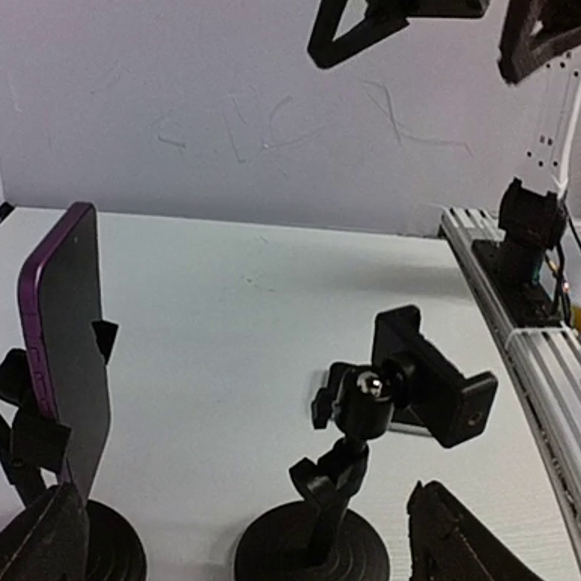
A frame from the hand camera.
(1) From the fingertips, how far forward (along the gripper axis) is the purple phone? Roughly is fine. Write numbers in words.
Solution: Ten centimetres
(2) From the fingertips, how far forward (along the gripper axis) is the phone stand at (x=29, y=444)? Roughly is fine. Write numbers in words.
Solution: Seven centimetres
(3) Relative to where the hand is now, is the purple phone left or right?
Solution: Left
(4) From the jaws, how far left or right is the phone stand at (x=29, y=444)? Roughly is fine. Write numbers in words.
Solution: Left by nine centimetres
